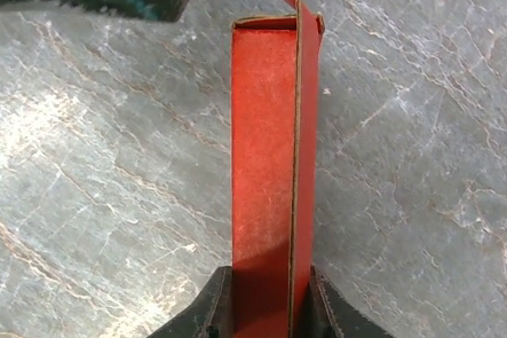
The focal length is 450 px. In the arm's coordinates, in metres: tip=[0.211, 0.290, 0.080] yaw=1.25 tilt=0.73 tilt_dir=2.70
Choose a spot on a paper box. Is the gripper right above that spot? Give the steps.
Paper box: pixel (266, 177)
Spot straight below the gripper: (270, 277)
Offset right in the picture ≈ -0.003 m
Offset up in the picture ≈ 0.034 m
Picture right, in the arm's axes = (cos(yaw), sin(yaw)) = (cos(1.25), sin(1.25)) = (0.315, 0.949)
Picture up, in the arm's axes = (-sin(yaw), cos(yaw)) = (-0.949, 0.315)
Move = offset right × picture right + offset up × picture up = -0.003 × (0.315, 0.949) + 0.034 × (-0.949, 0.315) = (-0.033, 0.008) m
Goal = tip + move = (0.211, 0.290) + (-0.033, 0.008) = (0.178, 0.298) m
Distance to move = √((-0.033)² + 0.008²) = 0.034 m
Lined up (within 0.02 m)? 0.034 ≥ 0.02, so no
